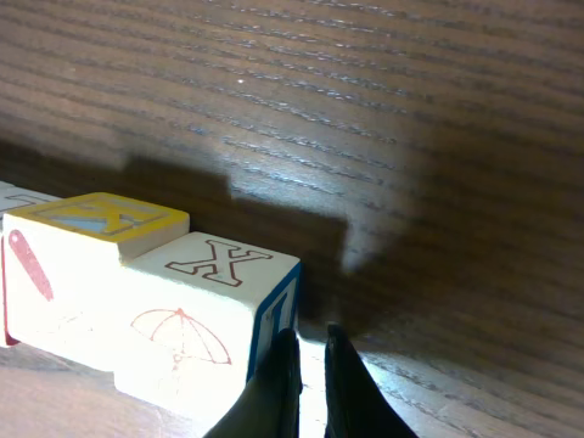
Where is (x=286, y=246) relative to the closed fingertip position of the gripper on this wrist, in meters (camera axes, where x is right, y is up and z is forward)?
(-0.004, 0.028, 0.004)

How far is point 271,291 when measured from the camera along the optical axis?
8.1 cm

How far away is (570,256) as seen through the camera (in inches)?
3.16

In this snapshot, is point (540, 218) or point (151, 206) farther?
point (151, 206)

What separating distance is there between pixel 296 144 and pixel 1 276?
0.074 metres

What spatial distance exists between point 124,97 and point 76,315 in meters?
0.056

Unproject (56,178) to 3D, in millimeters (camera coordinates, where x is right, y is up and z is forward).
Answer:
(-69, 12, 117)

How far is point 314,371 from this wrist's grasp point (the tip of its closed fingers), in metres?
0.012

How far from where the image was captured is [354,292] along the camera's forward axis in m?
0.096

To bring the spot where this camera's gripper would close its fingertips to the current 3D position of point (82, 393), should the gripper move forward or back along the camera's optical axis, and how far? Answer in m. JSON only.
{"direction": "forward", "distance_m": 0.039}

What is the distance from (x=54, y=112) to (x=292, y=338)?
0.091 meters

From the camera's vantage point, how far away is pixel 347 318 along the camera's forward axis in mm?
98

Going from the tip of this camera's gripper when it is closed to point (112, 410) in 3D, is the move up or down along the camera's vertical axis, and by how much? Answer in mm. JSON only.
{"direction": "down", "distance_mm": 28}

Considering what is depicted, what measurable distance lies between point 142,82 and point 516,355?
0.112 meters

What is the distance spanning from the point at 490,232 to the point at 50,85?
0.120m

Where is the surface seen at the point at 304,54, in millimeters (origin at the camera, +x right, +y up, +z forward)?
(3, 37, 88)

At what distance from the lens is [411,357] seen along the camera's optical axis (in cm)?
9.6

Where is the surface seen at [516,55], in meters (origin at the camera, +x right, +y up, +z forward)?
(0.044, 0.032, 0.076)

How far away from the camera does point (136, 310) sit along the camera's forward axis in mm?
81

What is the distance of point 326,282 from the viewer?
0.322 ft

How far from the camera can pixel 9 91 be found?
0.115m

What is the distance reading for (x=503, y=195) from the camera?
82 millimetres

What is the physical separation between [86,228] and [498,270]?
0.295ft

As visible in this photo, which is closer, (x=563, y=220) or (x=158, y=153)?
(x=563, y=220)
